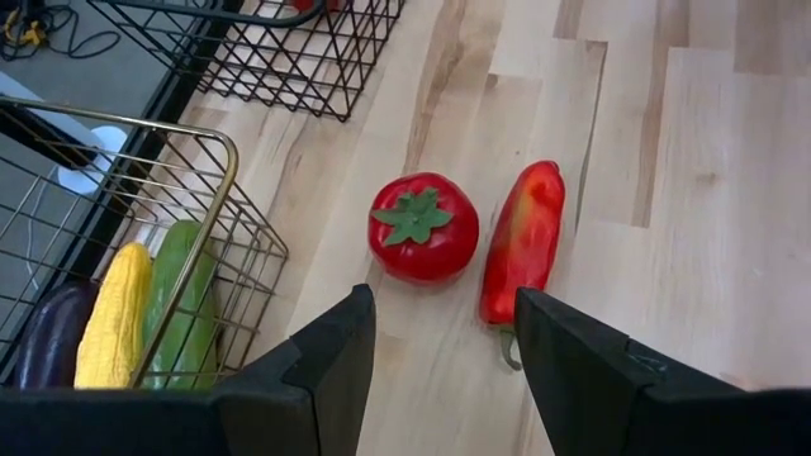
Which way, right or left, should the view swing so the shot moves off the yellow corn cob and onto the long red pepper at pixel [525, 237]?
Right
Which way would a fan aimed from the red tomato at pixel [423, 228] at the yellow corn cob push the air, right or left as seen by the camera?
Left
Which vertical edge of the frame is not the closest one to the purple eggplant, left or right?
Right
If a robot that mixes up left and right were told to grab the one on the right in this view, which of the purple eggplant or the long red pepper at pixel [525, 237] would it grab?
The purple eggplant
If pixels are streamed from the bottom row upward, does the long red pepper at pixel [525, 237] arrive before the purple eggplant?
No
